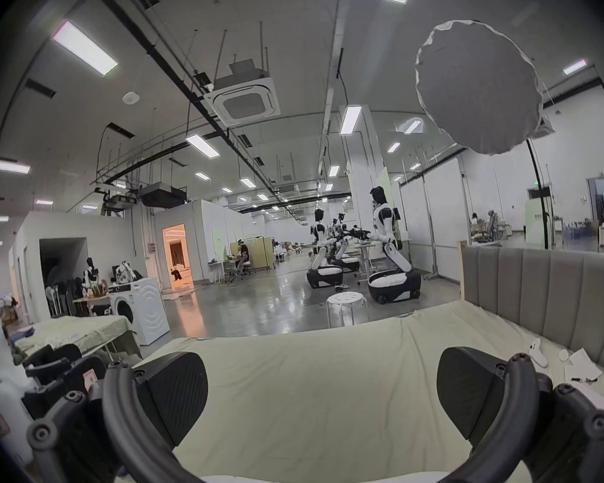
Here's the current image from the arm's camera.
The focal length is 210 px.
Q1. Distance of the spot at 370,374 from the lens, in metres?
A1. 0.61 metres

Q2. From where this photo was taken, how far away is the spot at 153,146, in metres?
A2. 5.21 metres

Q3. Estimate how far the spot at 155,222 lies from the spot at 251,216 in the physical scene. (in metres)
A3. 4.08 metres

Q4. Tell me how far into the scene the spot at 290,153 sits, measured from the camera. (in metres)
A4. 8.52 metres

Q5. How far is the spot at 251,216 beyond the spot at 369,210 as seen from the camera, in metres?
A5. 2.55 metres

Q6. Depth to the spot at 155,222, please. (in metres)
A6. 7.03 metres

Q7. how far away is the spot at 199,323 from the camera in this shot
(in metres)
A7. 2.90 metres

